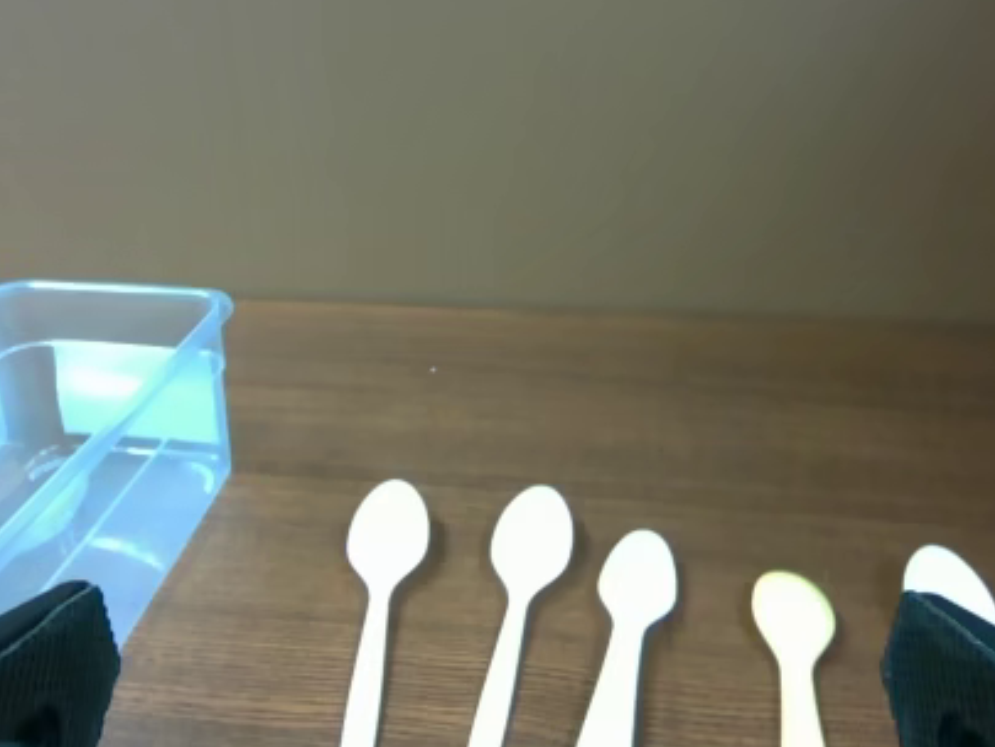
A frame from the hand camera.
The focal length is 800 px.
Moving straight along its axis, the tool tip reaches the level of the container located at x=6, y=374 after 12 inches.
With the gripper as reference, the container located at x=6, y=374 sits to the left.
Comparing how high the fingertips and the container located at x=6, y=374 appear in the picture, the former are lower.
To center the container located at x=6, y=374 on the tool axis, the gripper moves 10 inches to the left and 5 inches down.
